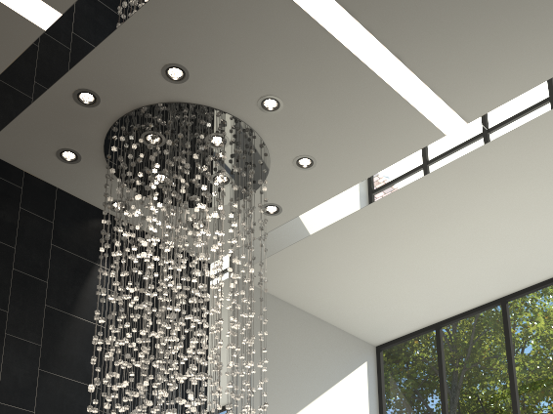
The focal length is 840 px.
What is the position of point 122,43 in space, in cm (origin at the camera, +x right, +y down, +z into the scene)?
(-101, -104, 625)

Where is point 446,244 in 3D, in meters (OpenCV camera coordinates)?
(1.62, 0.34, 8.19)

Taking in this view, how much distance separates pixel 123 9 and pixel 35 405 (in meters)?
2.86

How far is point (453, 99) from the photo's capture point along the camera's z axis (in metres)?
6.58

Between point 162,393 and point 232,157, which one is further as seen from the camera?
point 232,157

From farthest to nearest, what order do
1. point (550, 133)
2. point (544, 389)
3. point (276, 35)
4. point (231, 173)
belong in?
1. point (544, 389)
2. point (231, 173)
3. point (550, 133)
4. point (276, 35)

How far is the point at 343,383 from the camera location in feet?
30.5

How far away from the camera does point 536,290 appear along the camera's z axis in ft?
28.8

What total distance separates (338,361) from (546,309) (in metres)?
2.36

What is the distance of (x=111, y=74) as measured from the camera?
6.48 m

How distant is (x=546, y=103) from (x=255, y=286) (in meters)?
3.57

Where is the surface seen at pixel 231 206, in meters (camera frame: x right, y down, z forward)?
(-0.37, 0.01, 7.23)

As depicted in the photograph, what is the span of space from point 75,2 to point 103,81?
68 cm

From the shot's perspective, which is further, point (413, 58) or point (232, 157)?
point (232, 157)

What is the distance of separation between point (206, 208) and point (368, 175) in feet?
5.58

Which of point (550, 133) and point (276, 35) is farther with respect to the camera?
point (550, 133)

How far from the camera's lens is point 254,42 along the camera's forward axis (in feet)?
20.3

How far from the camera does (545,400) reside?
26.5ft

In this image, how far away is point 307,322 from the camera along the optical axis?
926 cm

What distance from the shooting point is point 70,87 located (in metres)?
6.59

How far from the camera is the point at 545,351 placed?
8349 mm

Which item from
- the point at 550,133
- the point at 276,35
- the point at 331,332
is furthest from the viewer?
the point at 331,332

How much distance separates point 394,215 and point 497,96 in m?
1.64
